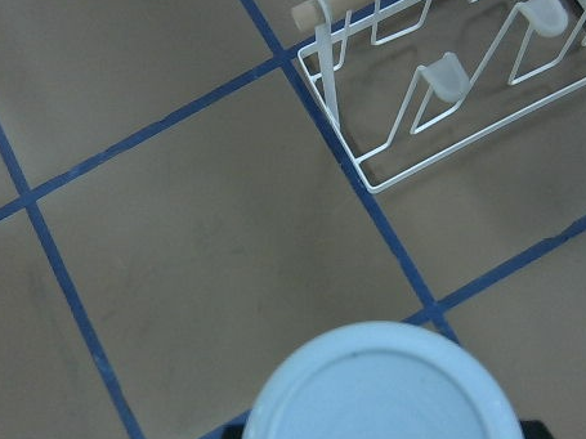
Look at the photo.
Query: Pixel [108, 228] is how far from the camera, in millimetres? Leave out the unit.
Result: 490
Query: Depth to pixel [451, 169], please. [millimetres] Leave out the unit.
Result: 462
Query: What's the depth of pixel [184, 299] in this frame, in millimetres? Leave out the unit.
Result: 470
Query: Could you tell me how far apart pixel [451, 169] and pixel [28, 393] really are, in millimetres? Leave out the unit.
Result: 368
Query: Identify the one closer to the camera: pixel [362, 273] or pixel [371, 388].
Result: pixel [371, 388]
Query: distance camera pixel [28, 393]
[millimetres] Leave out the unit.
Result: 470
